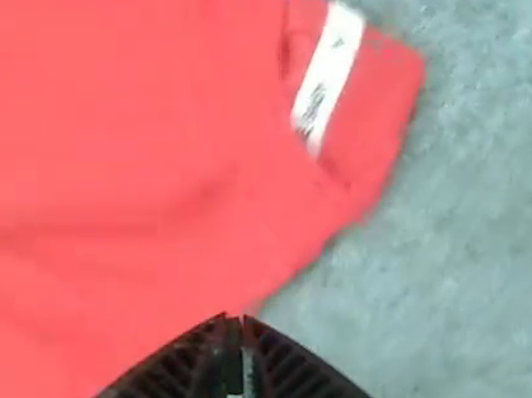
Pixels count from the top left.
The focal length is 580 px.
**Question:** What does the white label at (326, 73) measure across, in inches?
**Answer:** about 0.5 inches

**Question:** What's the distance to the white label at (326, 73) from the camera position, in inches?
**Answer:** about 6.7 inches

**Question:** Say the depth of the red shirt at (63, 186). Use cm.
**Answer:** about 18.1 centimetres

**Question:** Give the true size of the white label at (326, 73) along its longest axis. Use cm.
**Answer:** about 3.9 centimetres

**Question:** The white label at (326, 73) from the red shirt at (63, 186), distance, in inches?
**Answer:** about 3.5 inches

